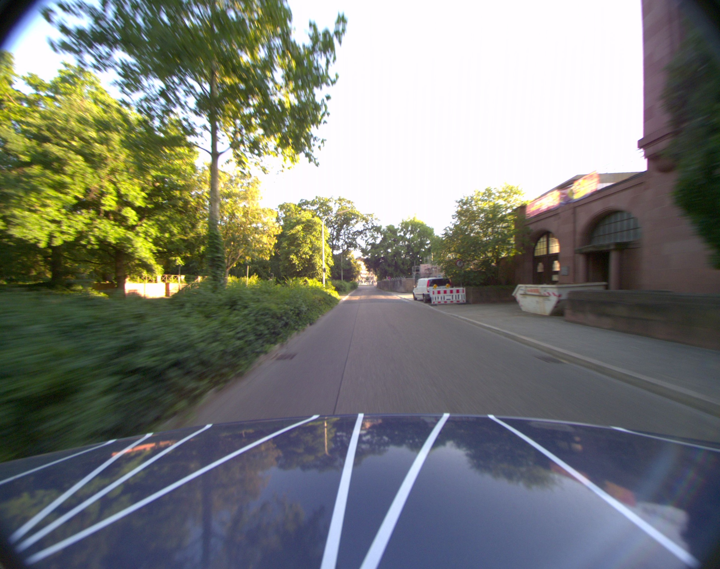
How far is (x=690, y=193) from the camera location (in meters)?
5.11

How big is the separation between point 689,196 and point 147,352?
33.4ft

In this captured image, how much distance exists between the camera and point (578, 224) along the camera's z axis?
39.1 feet

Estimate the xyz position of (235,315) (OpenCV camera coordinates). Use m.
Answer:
(-3.15, 0.71, 6.32)

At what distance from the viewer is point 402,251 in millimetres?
57185

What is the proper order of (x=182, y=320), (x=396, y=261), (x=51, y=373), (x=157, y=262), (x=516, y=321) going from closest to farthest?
1. (x=51, y=373)
2. (x=182, y=320)
3. (x=516, y=321)
4. (x=157, y=262)
5. (x=396, y=261)

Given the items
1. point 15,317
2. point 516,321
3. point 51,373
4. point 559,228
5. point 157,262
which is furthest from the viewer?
point 157,262

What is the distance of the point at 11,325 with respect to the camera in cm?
329

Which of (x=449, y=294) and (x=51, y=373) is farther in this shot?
(x=449, y=294)

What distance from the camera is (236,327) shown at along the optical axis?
216 inches

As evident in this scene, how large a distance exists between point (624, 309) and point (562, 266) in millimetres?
6978

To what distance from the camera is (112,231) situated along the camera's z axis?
14308 millimetres

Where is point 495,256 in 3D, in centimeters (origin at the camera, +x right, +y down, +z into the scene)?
(782, -183, 1478)

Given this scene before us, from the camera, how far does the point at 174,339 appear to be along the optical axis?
4.03 meters

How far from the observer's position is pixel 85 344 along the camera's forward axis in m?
3.12

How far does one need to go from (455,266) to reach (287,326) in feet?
42.5

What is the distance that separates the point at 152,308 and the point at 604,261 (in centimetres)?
1622

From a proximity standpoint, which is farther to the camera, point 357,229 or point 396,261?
point 396,261

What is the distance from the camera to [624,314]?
6707 millimetres

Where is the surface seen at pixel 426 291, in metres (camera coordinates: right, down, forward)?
(4.68, 0.27, 18.09)

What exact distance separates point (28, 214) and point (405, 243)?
56.4 m

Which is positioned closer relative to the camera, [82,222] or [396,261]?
[82,222]

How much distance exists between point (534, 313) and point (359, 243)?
47476 millimetres
